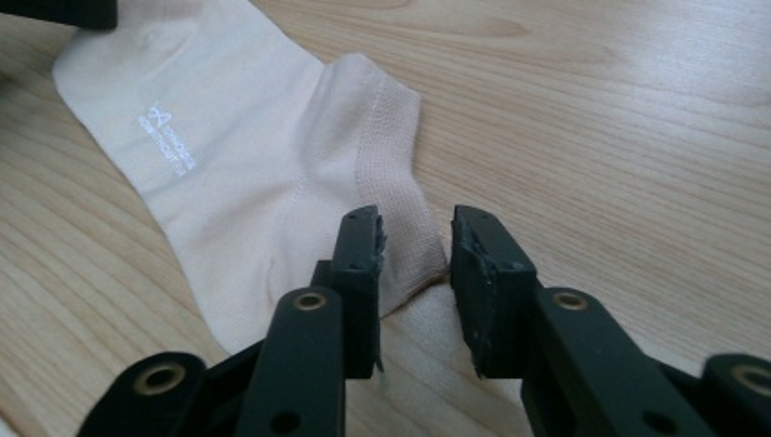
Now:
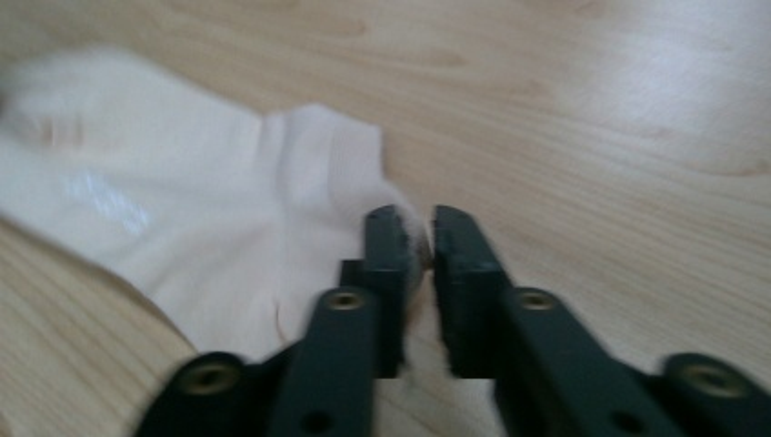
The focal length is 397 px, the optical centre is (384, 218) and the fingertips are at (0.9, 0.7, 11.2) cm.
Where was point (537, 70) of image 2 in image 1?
[612, 35]
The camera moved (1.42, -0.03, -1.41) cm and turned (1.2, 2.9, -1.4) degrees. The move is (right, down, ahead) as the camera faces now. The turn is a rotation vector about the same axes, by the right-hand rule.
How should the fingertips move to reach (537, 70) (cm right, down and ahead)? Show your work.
Match in image 1: (612, 35)
Lens distortion: small
Without the rotation = (612, 35) rotated by (-1.2, -2.9, 1.4) degrees = (588, 55)
Parallax in x = 588 - 537 = 51 px
Pixels from centre = 588 - 384 = 204 px
Depth = (focal length × move right - pixels from centre × move ahead) / parallax = (397 × 1.42 - 204 × (-1.41)) / 51 = (563.74 - (-287.64)) / 51 = 851.38 / 51 = 16.7 cm
Right of the camera = (x - centre x) × depth / focal length = (537 - 384) × 16.7 / 397 = 6.4 cm
Down from the camera = (y - centre y) × depth / focal length = (70 - 218) × 16.7 / 397 = -6.2 cm
From the fingertips = (right, down, depth) - fingertips = (6.4, -6.2, 16.7) - (0.9, 0.7, 11.2) = (5.5, -6.9, 5.5) cm
Between the fingers? no
